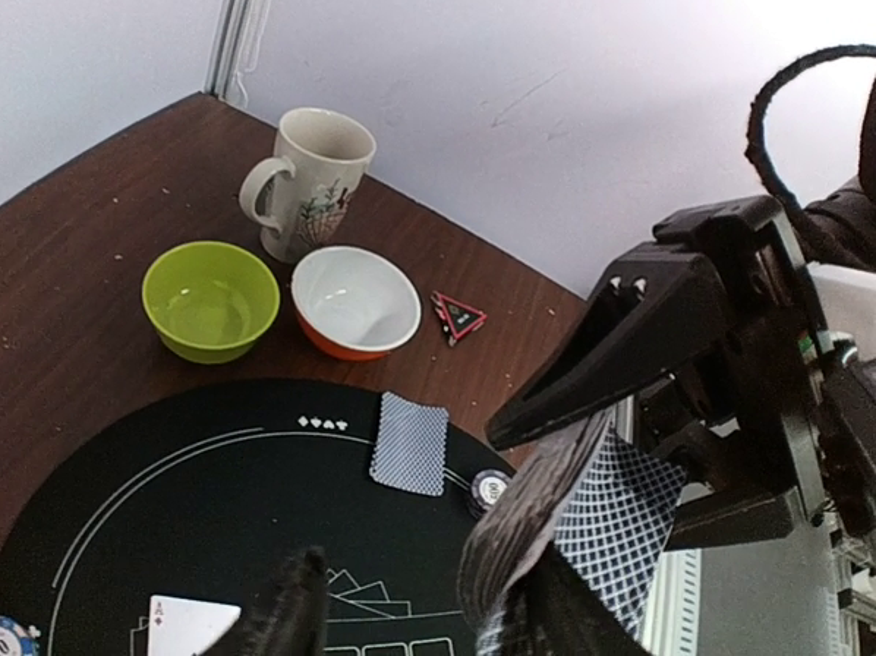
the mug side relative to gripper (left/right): Left.
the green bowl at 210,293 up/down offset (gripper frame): Down: 6.5 cm.
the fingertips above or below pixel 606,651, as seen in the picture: Above.
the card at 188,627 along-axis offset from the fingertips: 7.9 cm.
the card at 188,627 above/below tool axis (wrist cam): Down: 20.0 cm.
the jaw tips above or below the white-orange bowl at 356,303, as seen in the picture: Below.
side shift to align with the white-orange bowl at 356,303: Left: 6.8 cm.
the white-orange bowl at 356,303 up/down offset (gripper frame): Down: 9.4 cm.
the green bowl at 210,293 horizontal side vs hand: Left.
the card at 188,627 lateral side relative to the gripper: Left.
